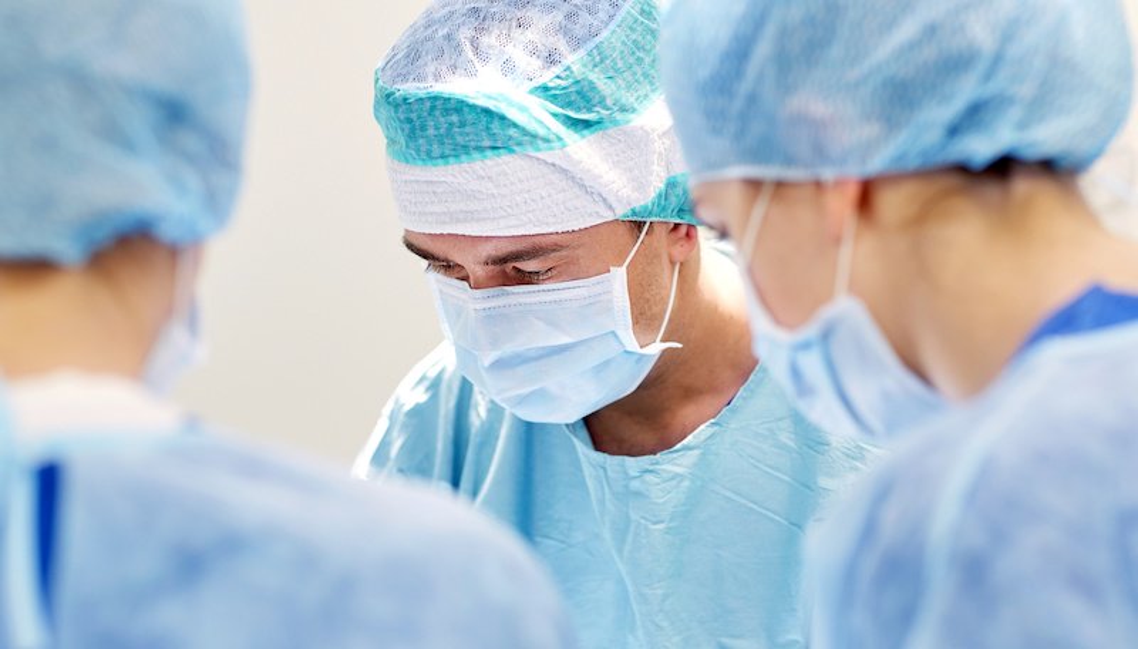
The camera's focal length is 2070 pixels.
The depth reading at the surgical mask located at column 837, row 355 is 42.5 inches.
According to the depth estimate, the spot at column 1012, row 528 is 37.2 inches from the camera.
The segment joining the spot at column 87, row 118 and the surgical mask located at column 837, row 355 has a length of 15.7 inches.
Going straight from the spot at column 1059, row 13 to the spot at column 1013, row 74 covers 1.6 inches.
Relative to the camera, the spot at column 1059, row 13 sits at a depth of 40.6 inches.
